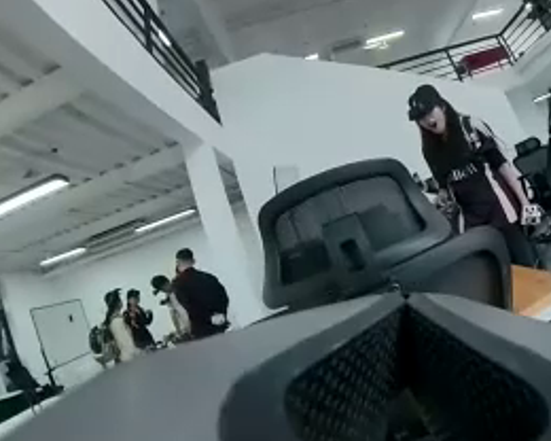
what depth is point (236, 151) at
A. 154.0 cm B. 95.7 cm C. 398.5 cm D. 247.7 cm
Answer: C.
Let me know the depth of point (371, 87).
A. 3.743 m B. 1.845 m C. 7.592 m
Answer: A.
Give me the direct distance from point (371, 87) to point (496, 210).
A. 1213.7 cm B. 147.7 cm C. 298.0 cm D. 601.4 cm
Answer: C.
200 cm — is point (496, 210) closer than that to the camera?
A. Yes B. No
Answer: A.
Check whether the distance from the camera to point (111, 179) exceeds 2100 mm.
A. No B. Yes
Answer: B.
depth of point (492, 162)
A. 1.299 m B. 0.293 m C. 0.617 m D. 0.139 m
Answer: A.
